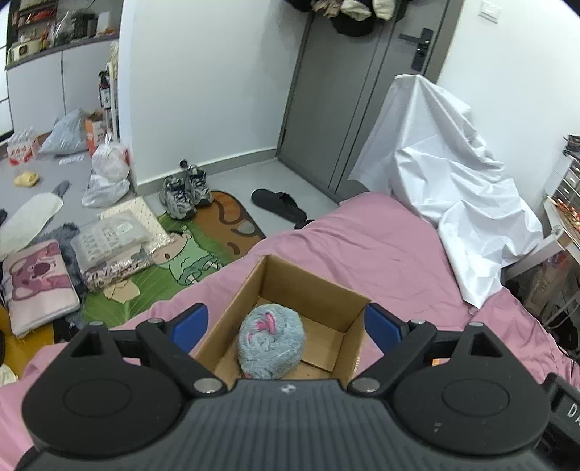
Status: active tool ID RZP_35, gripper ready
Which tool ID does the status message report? The active tool ID is RZP_35.
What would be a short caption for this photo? Gripper above an open cardboard box
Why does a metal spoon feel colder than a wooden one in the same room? Metal conducts heat away from your hand faster than wood does, so it feels colder even at the same temperature.
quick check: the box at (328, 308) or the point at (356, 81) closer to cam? box at (328, 308)
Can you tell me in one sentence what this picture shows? A black gripper is held over an open cardboard box with a grey and pink rounded object inside, on a pink cloth in a room with shoes, mats and a grey door behind.
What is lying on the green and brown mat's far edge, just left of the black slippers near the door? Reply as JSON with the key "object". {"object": "pair of grey sneakers"}
